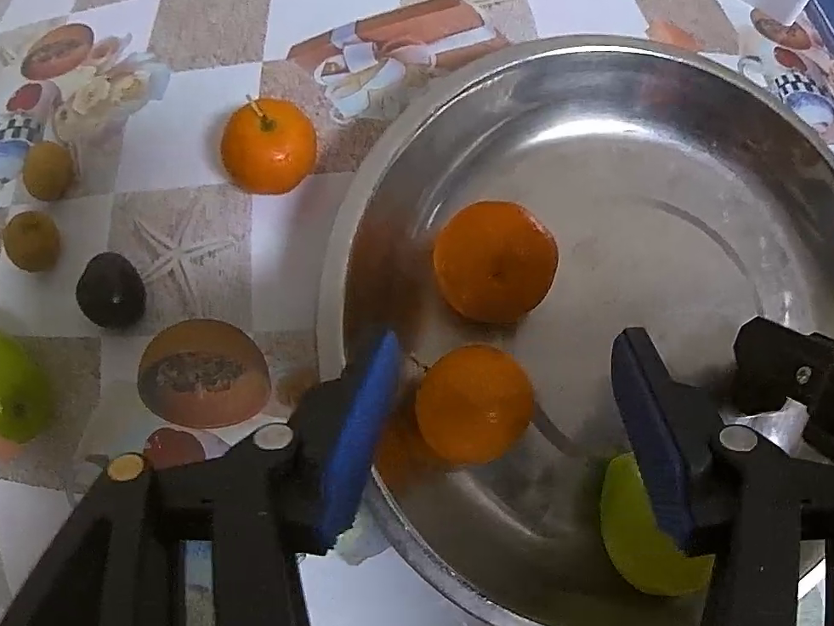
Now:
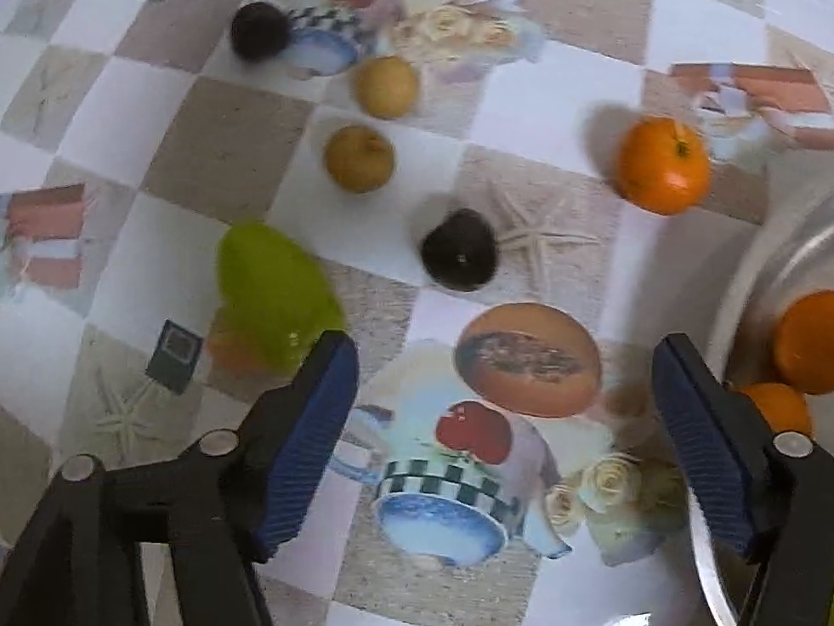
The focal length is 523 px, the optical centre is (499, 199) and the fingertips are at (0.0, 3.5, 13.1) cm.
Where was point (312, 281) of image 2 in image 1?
[14, 359]
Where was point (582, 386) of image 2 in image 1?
[253, 385]
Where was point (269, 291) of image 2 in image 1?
out of view
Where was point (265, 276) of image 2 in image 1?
out of view
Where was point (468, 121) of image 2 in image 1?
[113, 174]
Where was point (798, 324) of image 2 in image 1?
[445, 252]
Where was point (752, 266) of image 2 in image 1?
[351, 215]
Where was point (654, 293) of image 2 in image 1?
[298, 272]
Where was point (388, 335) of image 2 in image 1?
[88, 387]
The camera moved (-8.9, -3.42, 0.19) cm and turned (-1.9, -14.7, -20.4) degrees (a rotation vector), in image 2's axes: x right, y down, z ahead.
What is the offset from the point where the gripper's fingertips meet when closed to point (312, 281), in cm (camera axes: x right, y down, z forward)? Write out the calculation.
Match in image 1: (14, 359)
Lens distortion: too large to triangulate
Depth ≈ 15.6 cm
Right of the camera ≈ -5.9 cm
Down from the camera ≈ 2.6 cm
Offset = (right, down, depth) - fingertips = (-5.9, 2.6, 15.6) - (0.0, 3.5, 13.1) = (-5.9, -0.9, 2.5) cm
Is that point where the fingertips would close? no
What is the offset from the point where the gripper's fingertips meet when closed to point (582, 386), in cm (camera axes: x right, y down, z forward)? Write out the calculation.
Match in image 1: (253, 385)
Lens distortion: too large to triangulate
Depth ≈ 17.7 cm
Right of the camera ≈ 3.0 cm
Down from the camera ≈ 6.7 cm
Offset = (right, down, depth) - fingertips = (3.0, 6.7, 17.7) - (0.0, 3.5, 13.1) = (3.0, 3.2, 4.6) cm
Is that point where the fingertips would close? no
